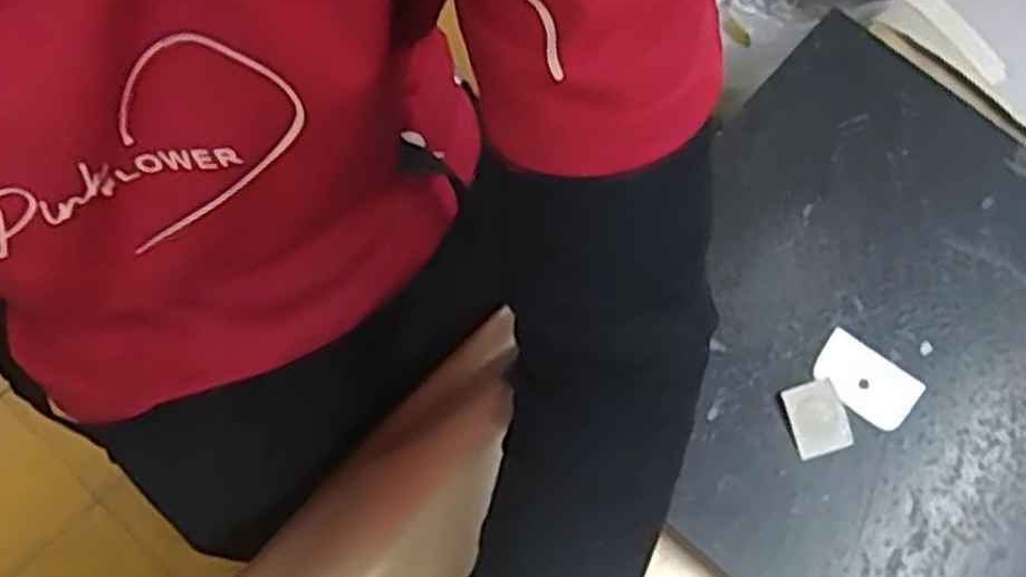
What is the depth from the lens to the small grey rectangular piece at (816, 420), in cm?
44.5
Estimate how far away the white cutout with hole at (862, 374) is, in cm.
45.5
